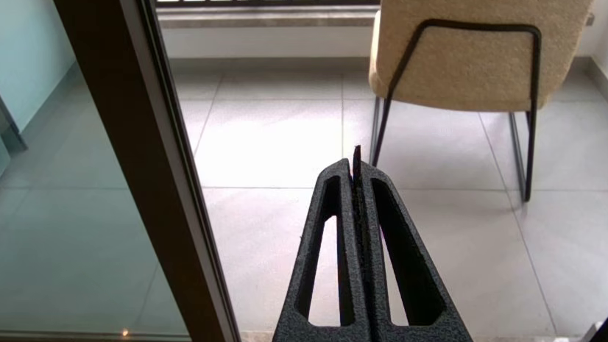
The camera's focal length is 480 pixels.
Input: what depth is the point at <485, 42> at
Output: ~52.0 inches
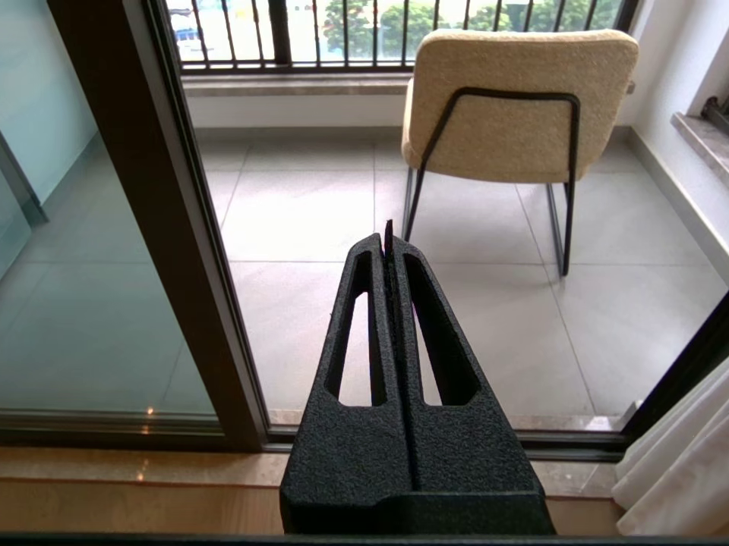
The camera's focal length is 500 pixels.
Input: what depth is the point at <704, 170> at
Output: ~72.0 inches
